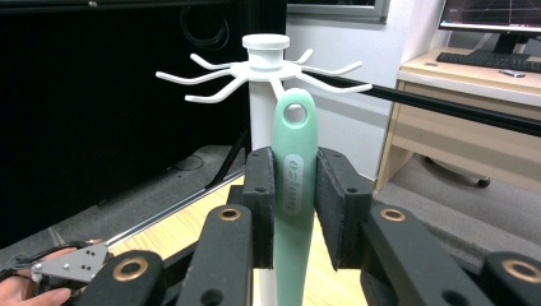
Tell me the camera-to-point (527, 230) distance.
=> About 139 cm.
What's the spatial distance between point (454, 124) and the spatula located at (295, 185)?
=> About 142 cm.
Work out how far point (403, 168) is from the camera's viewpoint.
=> About 187 cm.
